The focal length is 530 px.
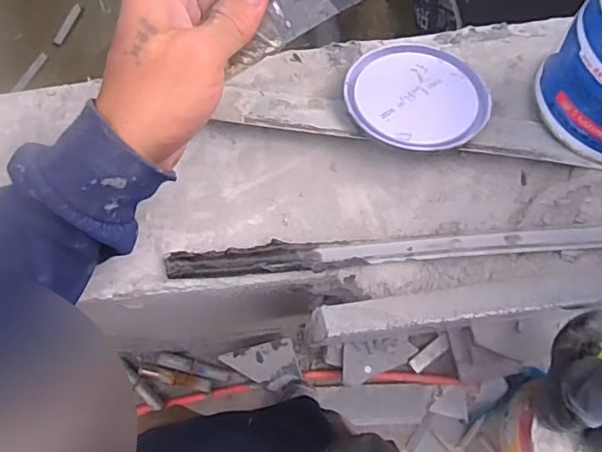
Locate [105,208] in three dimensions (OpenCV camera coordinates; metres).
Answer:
(-0.099, -0.009, 0.262)

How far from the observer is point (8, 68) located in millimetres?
1580

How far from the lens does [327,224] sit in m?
0.35

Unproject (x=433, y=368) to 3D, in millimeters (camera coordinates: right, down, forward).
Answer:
(335, 363, 1419)

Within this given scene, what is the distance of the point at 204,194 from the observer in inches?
13.88

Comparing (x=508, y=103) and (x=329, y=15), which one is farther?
(x=508, y=103)

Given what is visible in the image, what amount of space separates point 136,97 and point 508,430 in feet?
4.51

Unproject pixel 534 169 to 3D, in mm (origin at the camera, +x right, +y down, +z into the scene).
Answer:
(151, -38, 361)

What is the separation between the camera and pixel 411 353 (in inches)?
54.68

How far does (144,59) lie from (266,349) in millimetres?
1197

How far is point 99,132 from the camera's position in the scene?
24.4cm

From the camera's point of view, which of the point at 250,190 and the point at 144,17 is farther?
the point at 250,190

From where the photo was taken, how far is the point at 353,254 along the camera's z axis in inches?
13.15

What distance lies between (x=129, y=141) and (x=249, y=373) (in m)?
1.20

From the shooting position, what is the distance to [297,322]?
1381mm

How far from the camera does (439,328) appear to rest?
4.681 feet

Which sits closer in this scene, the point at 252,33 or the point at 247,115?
the point at 252,33

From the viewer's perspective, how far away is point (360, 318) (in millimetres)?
301

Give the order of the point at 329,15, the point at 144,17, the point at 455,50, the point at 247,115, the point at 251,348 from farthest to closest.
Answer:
the point at 251,348 → the point at 455,50 → the point at 247,115 → the point at 329,15 → the point at 144,17

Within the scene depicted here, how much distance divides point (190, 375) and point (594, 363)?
0.91 m

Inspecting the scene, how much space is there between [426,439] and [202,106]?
1.32 meters

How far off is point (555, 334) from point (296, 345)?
2.042 ft

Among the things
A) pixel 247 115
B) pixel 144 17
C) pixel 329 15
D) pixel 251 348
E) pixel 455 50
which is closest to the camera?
pixel 144 17
